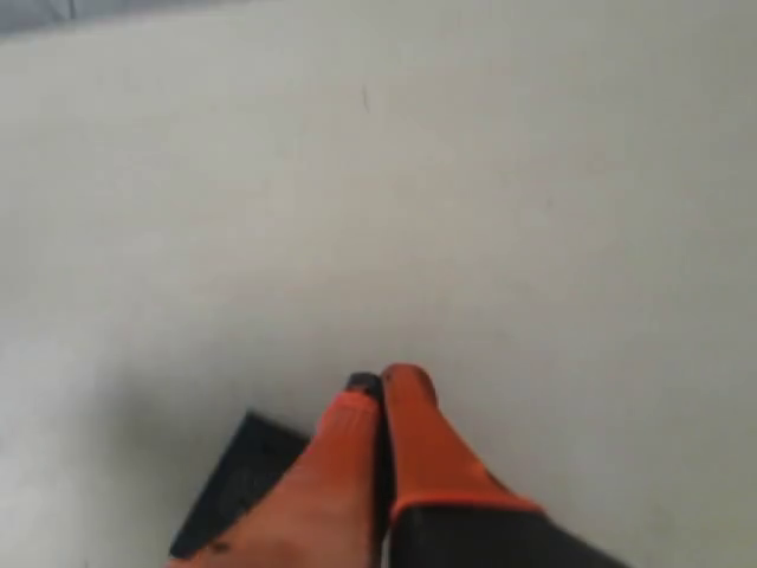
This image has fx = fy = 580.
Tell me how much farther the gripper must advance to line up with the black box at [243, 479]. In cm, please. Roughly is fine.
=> 15
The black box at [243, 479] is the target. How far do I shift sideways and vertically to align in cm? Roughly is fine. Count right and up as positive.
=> -7, -15
